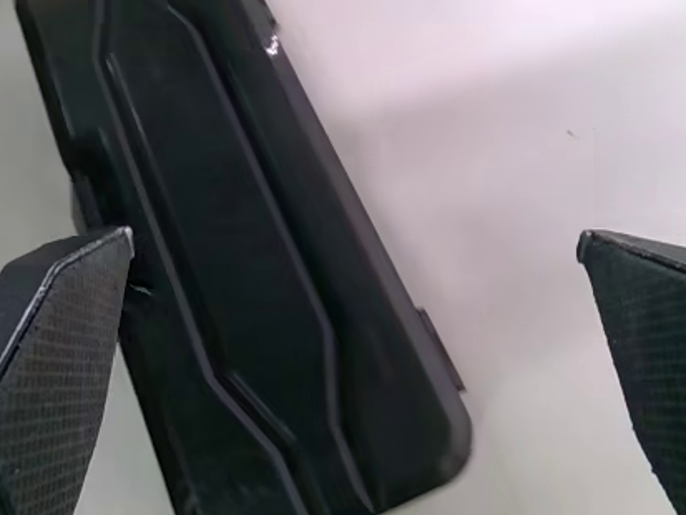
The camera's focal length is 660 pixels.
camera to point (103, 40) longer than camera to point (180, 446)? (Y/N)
Y
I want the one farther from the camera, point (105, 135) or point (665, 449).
point (105, 135)
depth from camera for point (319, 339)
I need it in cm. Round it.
about 19 cm
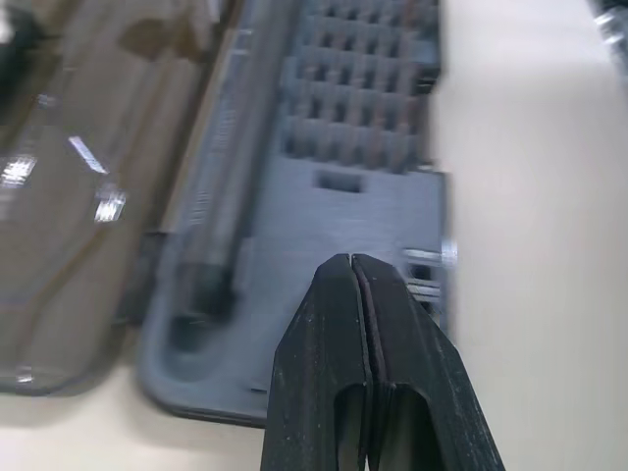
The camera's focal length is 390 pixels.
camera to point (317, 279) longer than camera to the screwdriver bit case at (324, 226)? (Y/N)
N
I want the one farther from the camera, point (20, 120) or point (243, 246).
point (20, 120)
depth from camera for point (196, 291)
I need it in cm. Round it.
about 9 cm
